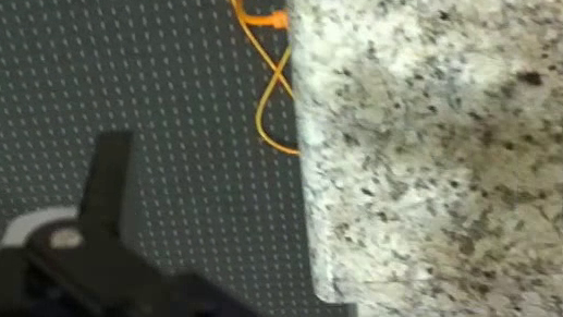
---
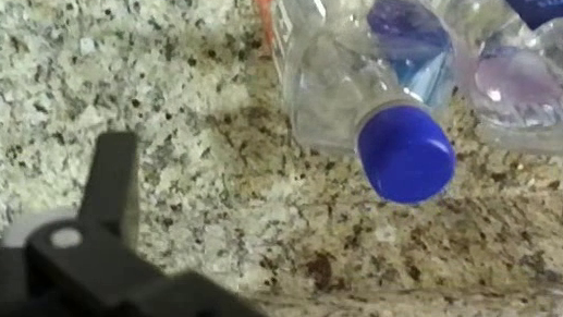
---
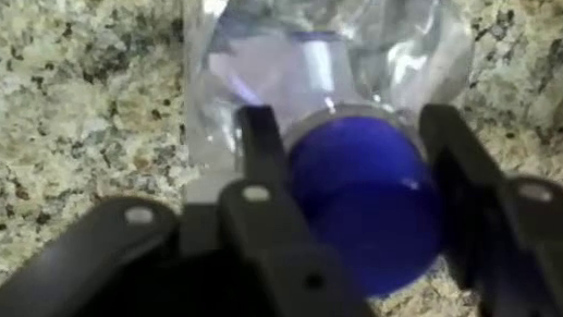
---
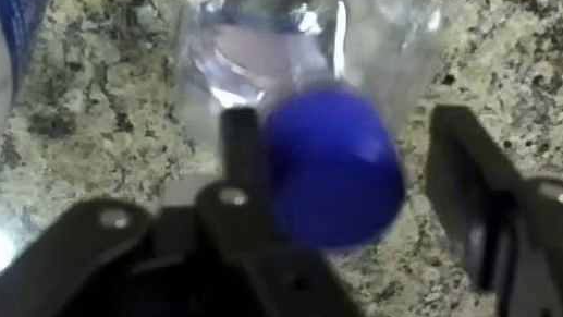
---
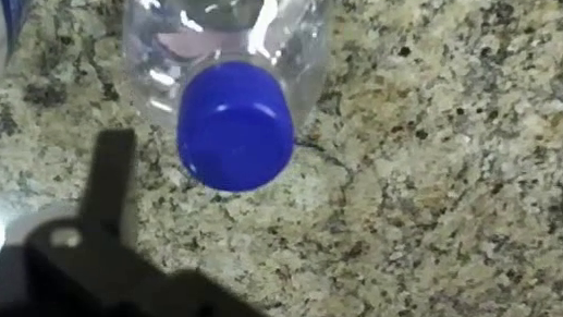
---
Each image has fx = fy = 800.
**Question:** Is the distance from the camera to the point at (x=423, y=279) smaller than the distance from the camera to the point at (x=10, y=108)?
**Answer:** no

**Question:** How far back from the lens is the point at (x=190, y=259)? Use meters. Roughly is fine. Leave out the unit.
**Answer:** 0.5

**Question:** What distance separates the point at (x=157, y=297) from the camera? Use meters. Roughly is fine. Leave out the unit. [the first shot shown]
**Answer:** 0.1

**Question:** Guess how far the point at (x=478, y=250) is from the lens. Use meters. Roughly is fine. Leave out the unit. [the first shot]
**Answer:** 0.5

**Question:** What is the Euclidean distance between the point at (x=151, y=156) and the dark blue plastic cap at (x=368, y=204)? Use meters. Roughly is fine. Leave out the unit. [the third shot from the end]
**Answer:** 0.2

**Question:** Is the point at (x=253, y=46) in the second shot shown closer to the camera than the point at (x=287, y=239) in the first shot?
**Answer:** yes

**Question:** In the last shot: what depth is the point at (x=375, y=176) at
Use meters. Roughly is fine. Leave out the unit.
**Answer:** 0.4

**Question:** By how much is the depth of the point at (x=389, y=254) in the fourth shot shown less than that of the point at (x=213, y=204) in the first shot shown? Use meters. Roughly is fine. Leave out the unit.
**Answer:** 1.2

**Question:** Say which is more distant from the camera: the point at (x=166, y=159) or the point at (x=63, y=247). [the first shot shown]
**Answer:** point at (x=166, y=159)

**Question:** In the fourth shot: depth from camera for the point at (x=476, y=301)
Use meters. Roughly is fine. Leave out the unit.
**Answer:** 0.5

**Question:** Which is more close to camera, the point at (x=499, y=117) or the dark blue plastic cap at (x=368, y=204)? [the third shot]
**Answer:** dark blue plastic cap at (x=368, y=204)

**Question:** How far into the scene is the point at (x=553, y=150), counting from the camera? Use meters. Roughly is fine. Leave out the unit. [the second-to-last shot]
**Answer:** 0.4

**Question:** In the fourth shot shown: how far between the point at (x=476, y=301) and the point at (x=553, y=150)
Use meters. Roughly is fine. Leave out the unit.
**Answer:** 0.1

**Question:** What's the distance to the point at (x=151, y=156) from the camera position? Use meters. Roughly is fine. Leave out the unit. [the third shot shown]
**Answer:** 0.3

